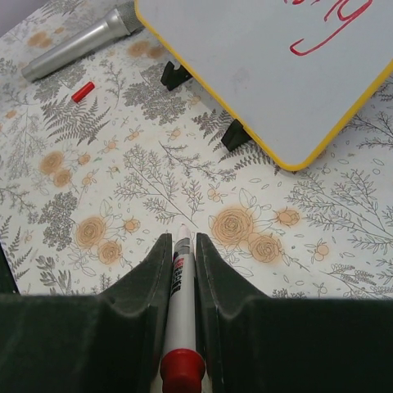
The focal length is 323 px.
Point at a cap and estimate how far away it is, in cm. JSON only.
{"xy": [82, 91], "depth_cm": 51.1}
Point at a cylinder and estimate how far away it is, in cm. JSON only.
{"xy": [78, 51], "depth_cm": 55.5}
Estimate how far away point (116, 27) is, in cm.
53.5
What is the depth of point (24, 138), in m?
0.515
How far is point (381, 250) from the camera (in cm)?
27.8
